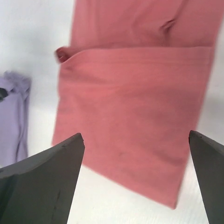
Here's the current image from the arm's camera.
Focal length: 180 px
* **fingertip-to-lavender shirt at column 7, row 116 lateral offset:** Left by 11.9 in
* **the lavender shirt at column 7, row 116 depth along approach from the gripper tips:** 6.9 in
